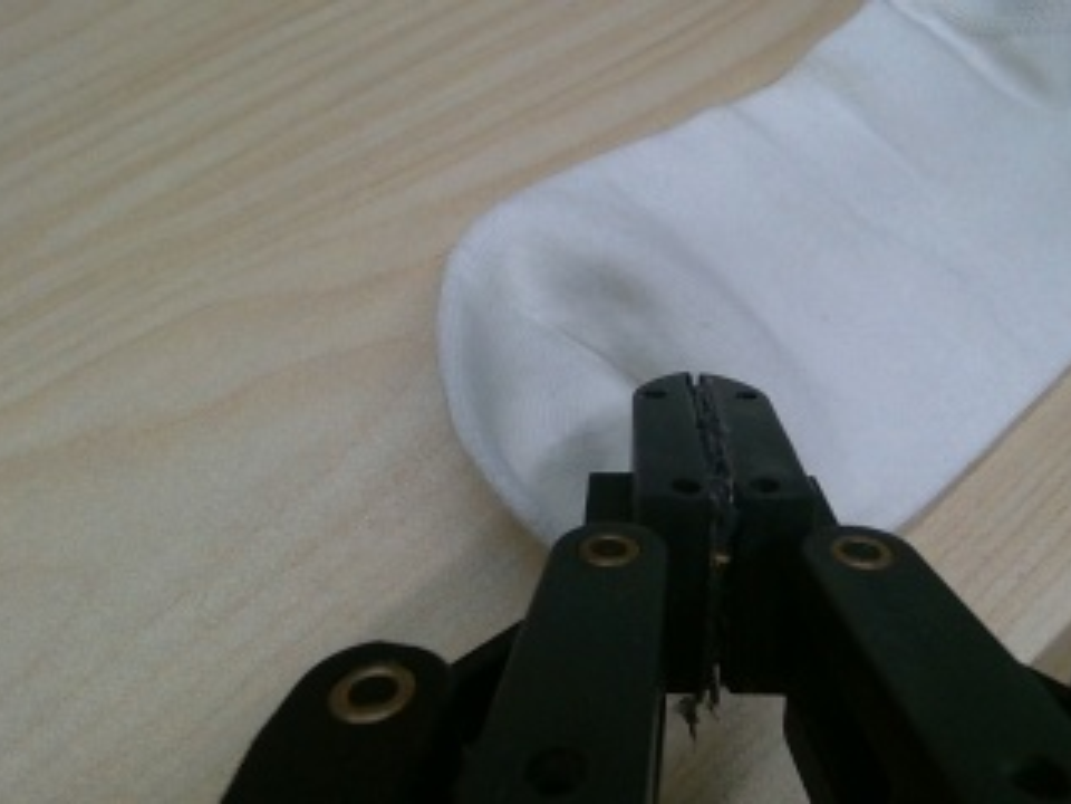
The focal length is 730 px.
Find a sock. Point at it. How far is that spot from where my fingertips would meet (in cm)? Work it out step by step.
Where the fingertips would meet: at (694, 450), depth ≈ 11.4 cm
Sock: at (881, 239), depth ≈ 12.5 cm
Forward = object depth − fingertip depth = 12.5 − 11.4 = 1.1 cm
Right of the fingertips ≈ 3.3 cm
Down from the fingertips ≈ -3.5 cm
Straight-line distance = √(forward² + right² + down²) = √(1.1² + 3.3² + (-3.5)²) = 4.9 cm
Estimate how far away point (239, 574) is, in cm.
10.3
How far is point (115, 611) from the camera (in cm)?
10.0
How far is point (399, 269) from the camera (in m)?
0.13
